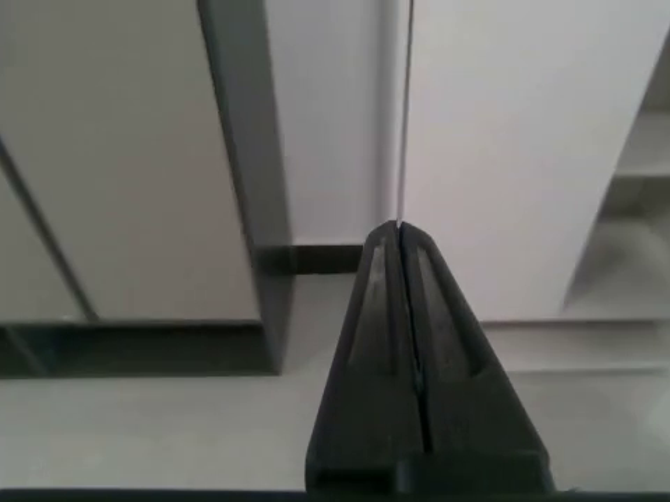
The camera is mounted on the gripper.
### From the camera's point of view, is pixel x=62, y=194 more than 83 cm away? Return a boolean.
false

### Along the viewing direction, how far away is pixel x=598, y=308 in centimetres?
61.1

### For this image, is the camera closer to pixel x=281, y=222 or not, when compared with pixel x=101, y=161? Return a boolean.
false

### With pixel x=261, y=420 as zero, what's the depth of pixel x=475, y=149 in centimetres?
-20.1

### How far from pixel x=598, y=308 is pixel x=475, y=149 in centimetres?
33.3

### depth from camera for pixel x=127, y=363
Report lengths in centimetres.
70.9

